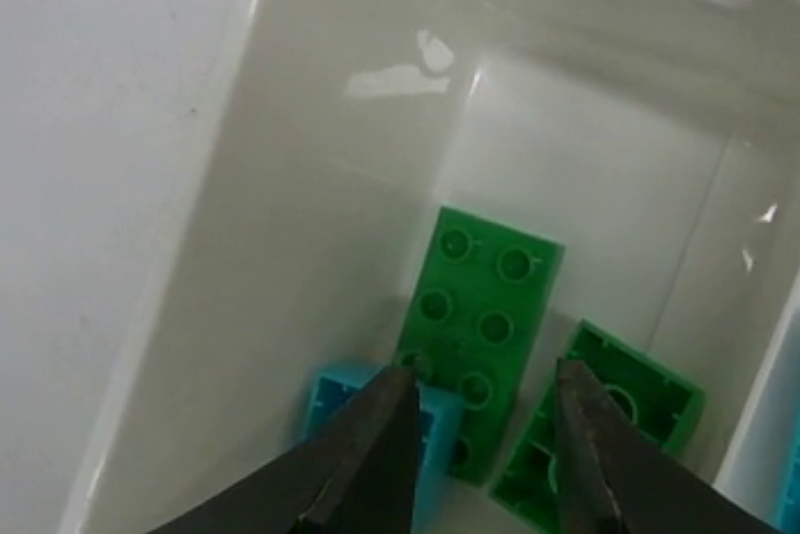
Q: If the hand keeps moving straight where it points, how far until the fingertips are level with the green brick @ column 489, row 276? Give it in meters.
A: about 0.059 m
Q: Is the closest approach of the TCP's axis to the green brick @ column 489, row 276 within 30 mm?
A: nope
